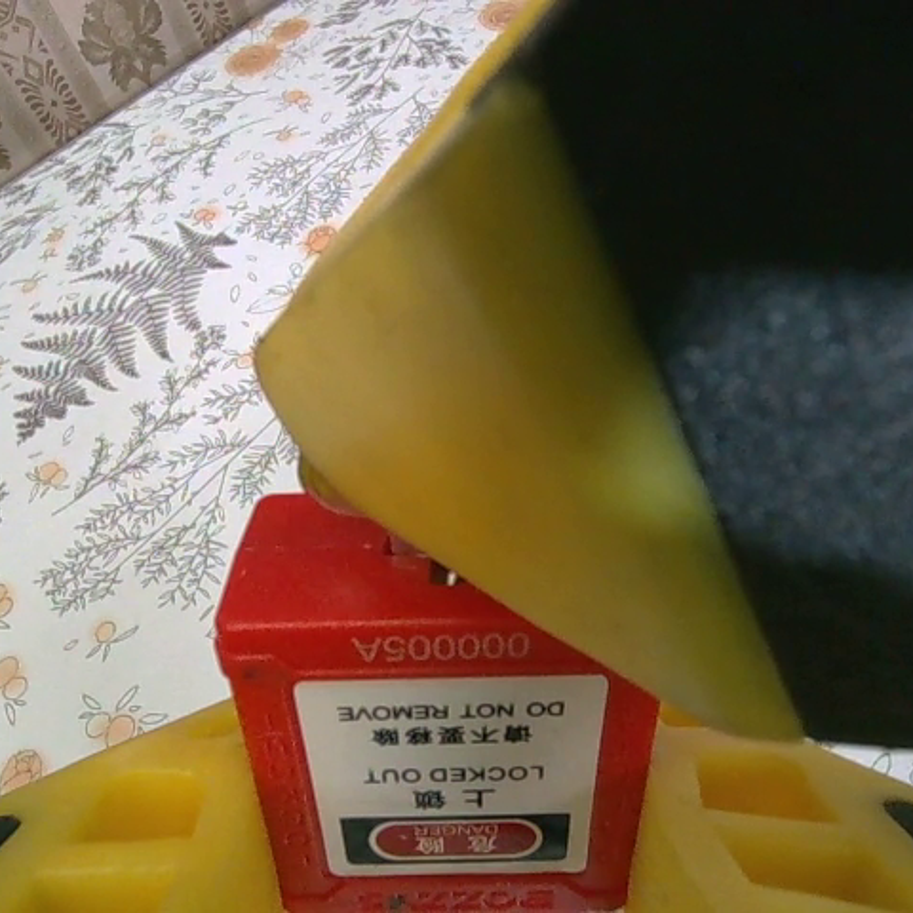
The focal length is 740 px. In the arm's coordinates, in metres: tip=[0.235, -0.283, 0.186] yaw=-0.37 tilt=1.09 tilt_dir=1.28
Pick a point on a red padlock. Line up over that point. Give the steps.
Red padlock: at (438, 723)
Going straight down, the gripper lands at: (448, 728)
Offset right in the image ≈ 0.003 m
Offset up in the image ≈ -0.007 m
Image right, in the arm's axes = (cos(yaw), sin(yaw)) = (cos(-0.37), sin(-0.37)) = (0.932, -0.362)
Image up, in the arm's axes = (-sin(yaw), cos(yaw)) = (0.362, 0.932)
Move = offset right · image right + offset up · image up = 0.003 · (0.932, -0.362) + (-0.007) · (0.362, 0.932) = (0.000, -0.008) m
Target = tip + move = (0.235, -0.283) + (0.000, -0.008) = (0.235, -0.291) m
Distance to move = √(0.000² + (-0.008)²) = 0.008 m
Lined up to begin with (within 0.02 m)? 0.008 < 0.02, so yes
